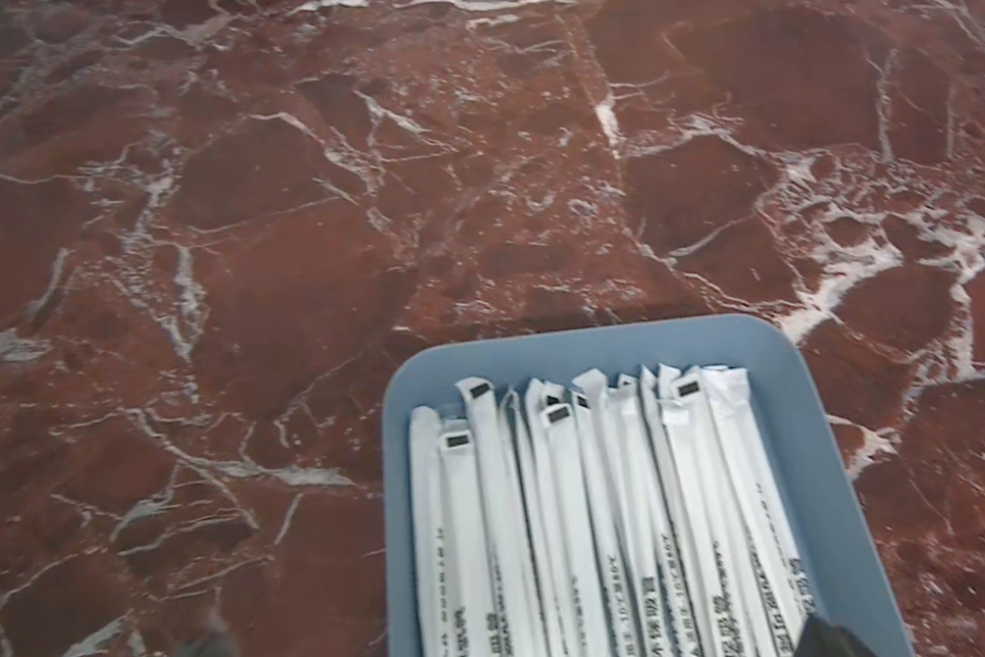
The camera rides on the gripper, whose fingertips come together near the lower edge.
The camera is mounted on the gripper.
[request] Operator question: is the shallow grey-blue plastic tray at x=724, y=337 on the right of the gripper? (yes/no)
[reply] Yes
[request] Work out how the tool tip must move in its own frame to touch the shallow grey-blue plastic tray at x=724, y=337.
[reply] Right: 9.8 cm, down: 8.4 cm, forward: 21.0 cm
